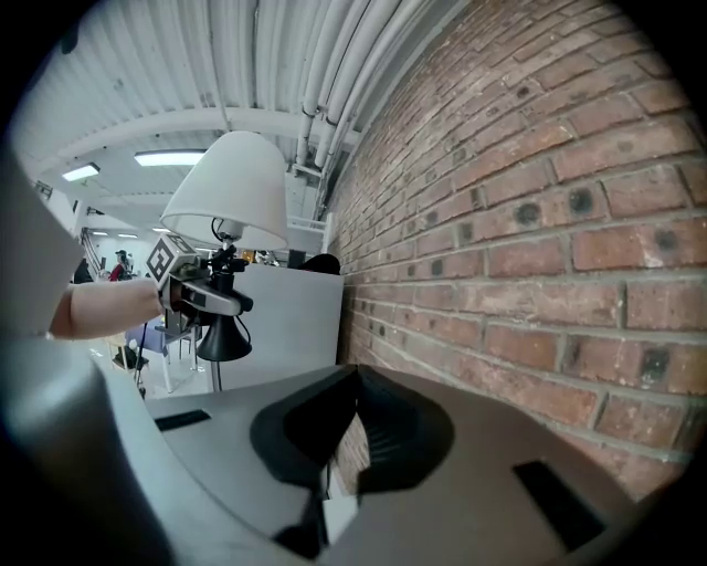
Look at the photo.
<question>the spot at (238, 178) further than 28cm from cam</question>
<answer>nope</answer>
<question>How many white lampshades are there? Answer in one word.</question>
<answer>One</answer>
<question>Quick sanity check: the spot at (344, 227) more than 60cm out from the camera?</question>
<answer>yep</answer>
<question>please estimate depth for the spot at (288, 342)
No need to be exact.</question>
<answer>63cm</answer>
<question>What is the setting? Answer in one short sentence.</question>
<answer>It is a large indoor workspace with a white ceiling and a brick wall.</answer>
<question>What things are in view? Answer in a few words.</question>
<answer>Lamp, brick wall, white partition, ceiling pipes, grippers</answer>
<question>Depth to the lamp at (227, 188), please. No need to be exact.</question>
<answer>16cm</answer>
